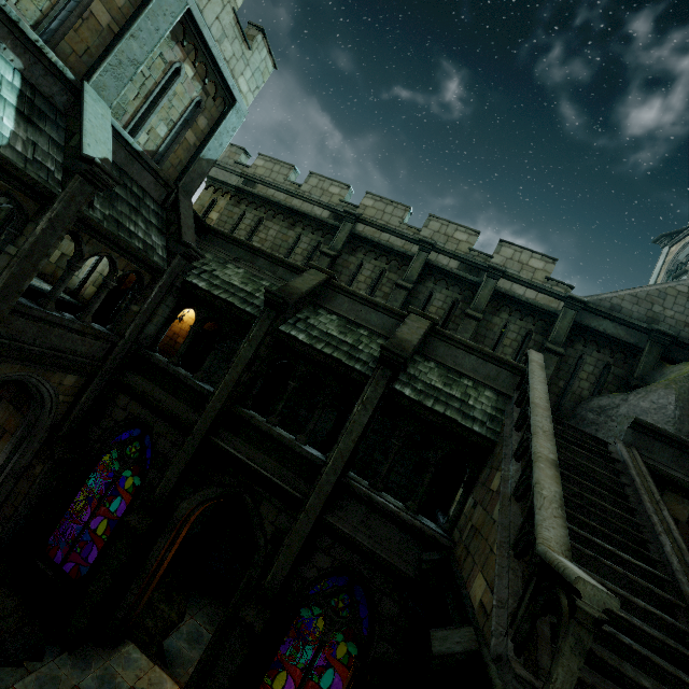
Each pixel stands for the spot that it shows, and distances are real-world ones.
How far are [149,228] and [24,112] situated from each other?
3307 millimetres

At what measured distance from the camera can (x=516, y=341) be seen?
12.7 meters

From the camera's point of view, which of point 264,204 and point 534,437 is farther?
point 264,204

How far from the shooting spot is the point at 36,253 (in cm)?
690

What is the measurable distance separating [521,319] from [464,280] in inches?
100

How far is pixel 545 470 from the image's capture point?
201 inches

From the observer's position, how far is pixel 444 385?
9000mm

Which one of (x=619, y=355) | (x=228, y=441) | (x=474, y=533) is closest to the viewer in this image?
(x=474, y=533)

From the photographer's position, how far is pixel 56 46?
6.96 metres

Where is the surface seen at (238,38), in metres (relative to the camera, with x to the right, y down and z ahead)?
(-3.13, -9.03, 10.16)

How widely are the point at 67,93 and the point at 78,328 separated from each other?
5168 millimetres

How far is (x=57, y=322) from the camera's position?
794 centimetres

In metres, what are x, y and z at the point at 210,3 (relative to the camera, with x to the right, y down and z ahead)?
(-3.51, -8.92, 9.02)

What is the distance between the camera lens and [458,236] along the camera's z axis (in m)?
13.9

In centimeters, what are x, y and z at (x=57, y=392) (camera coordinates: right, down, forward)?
(-740, 124, 889)

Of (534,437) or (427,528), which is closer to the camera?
(534,437)

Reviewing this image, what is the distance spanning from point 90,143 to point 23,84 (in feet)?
4.36

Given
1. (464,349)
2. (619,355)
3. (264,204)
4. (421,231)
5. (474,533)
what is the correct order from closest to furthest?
(474,533) → (464,349) → (619,355) → (421,231) → (264,204)

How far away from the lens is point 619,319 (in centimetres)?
1198

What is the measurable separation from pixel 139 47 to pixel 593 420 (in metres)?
16.3

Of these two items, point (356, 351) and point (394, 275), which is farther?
point (394, 275)

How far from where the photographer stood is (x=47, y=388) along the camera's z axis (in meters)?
8.65

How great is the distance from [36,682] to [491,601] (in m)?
9.15
